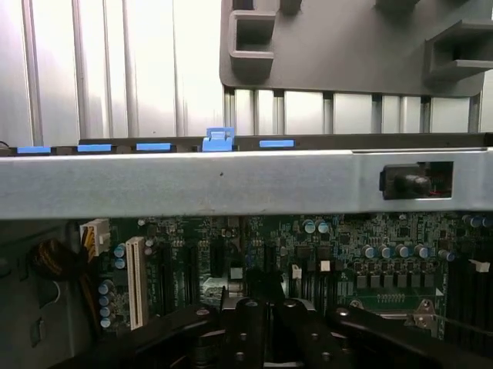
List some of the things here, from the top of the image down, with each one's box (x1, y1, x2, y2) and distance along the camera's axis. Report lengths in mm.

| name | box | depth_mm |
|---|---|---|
| gray plastic part | [220, 0, 493, 97] | 234 |
| gray plastic part | [424, 21, 493, 83] | 222 |
| green motherboard | [98, 212, 491, 332] | 234 |

